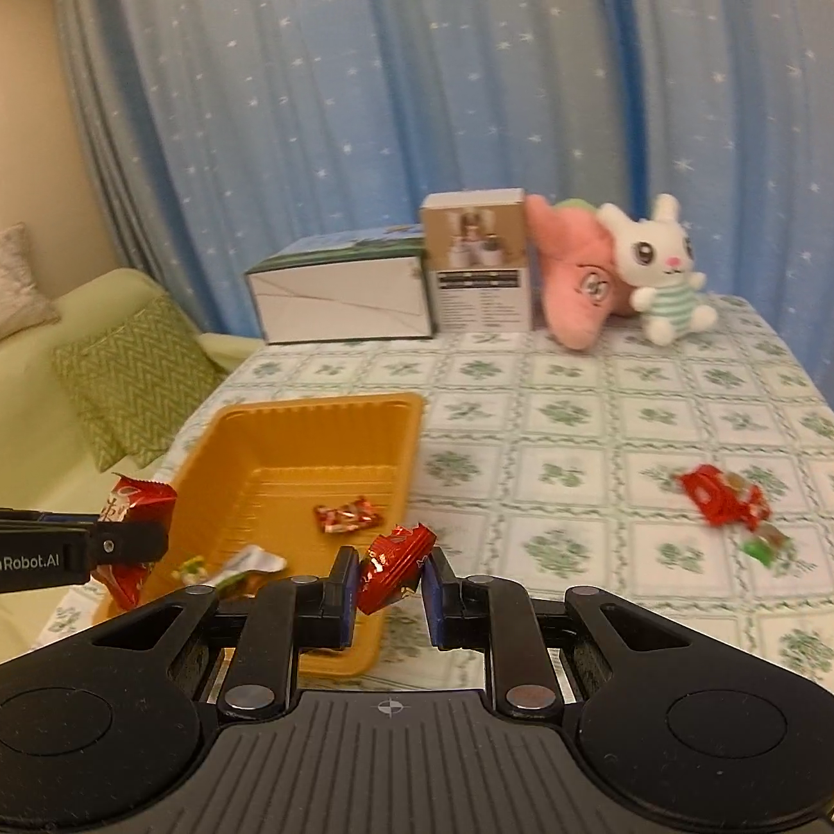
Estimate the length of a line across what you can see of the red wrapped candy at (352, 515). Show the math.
True size ≈ 4.9 cm
Edges: (319, 523), (376, 510)
Apparent size = √((376 - 319)² + (523 - 510)²) = 58 px
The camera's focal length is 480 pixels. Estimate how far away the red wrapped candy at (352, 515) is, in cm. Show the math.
Depth = focal length × true size / apparent size = 480 × 4.9 / 58 = 40.6 cm
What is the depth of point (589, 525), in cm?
36.0
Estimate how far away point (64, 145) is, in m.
1.14
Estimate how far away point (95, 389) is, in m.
1.12
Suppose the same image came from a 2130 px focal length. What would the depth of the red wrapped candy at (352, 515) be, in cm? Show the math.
Depth = focal length × true size / apparent size = 2130 × 4.9 / 58 = 179.9 cm
